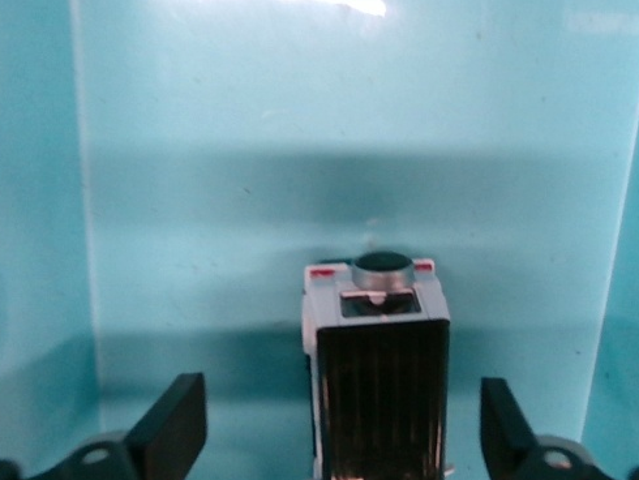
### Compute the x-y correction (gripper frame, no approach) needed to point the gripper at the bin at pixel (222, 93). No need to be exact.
left: 5 centimeters and up: 10 centimeters

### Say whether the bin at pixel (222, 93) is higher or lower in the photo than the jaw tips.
higher

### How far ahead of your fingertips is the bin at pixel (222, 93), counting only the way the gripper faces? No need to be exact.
~3 centimeters

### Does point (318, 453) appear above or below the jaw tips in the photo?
below

